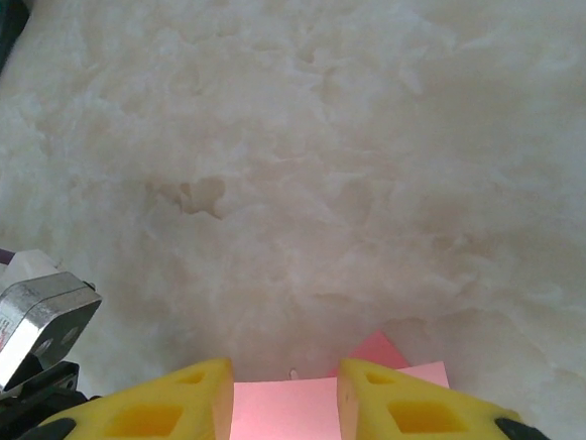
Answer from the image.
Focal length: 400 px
the spot at (159, 277) further from lens than the spot at (45, 356)
yes
How far is the spot at (367, 301) located from the spot at (45, 356)? [inches] Leave out the unit.
6.0
Taking depth into account, what's the distance between the spot at (486, 374) and the spot at (470, 130)? [inches] Leave out the unit.
4.3
What's the 3D distance the spot at (399, 283) to the spot at (159, 277)? [inches] Leave out the unit.
6.4
What's the depth to the spot at (486, 374)? [inches] Leave out the unit.
6.6
I want to know how far the spot at (330, 251) is from the camera. [inches] Leave out the unit.
8.3
Depth of the spot at (470, 130) from the viewer? [inches] Leave out the unit.
7.5
